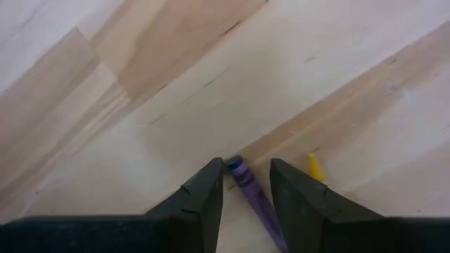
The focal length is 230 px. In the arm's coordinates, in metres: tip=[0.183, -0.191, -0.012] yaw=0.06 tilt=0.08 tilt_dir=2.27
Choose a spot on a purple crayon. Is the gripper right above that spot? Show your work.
Purple crayon: at (250, 190)
Spot straight below the gripper: (248, 168)
Gap right in the picture ≈ 0.002 m
Gap up in the picture ≈ -0.008 m
Picture right, in the arm's axes = (cos(yaw), sin(yaw)) = (cos(0.06), sin(0.06)) = (0.998, 0.060)
Picture up, in the arm's axes = (-sin(yaw), cos(yaw)) = (-0.060, 0.998)
Move = gap right · picture right + gap up · picture up = 0.002 · (0.998, 0.060) + (-0.008) · (-0.060, 0.998) = (0.002, -0.008) m
New position = tip + move = (0.183, -0.191) + (0.002, -0.008) = (0.185, -0.199) m
Distance to move = √(0.002² + (-0.008)²) = 0.008 m
Lined up (within 0.02 m)? 0.008 < 0.02, so yes
